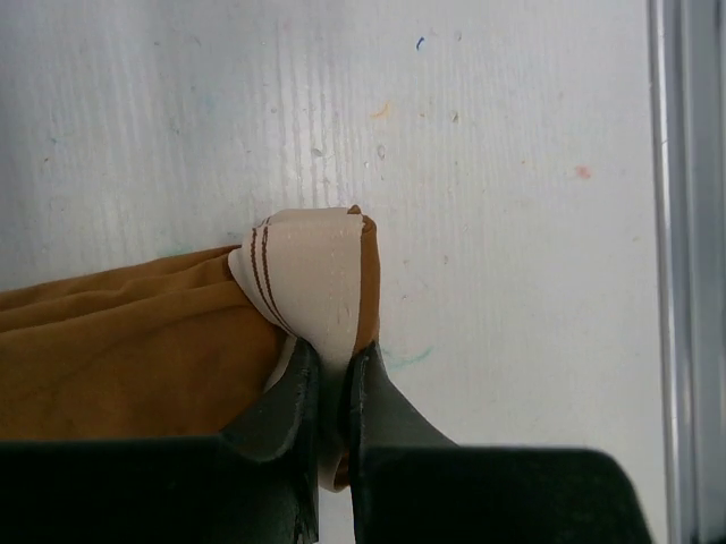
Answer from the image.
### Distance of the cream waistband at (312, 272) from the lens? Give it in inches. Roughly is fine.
~5 inches

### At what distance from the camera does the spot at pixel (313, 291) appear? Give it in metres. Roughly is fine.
~0.12 metres

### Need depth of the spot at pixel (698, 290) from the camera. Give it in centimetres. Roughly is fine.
~22 centimetres

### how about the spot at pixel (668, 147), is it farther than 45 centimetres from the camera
No

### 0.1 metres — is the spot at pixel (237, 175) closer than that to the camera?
No

